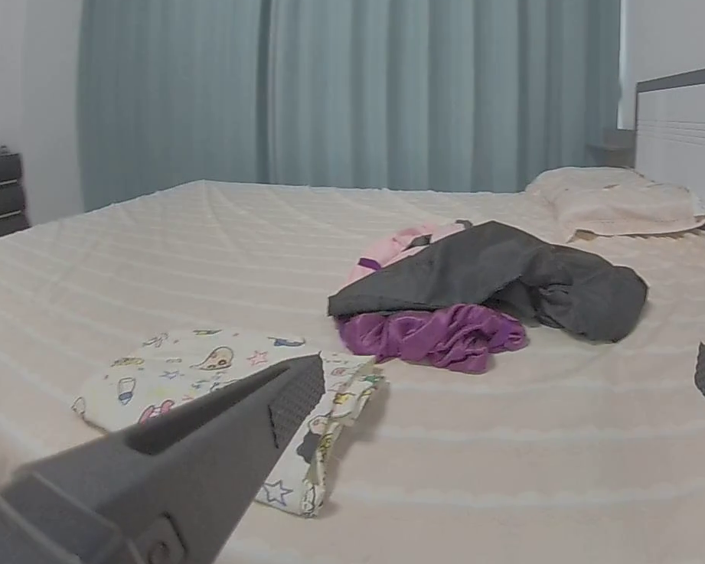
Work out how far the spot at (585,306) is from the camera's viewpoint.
About 48.8 cm.
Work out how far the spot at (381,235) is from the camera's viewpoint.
About 104.5 cm.
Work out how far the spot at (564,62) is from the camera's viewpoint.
About 143.3 cm.
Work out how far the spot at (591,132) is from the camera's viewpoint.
About 152.9 cm.
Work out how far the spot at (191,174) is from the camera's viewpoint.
About 222.5 cm.
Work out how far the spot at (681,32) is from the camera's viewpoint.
About 75.5 cm.
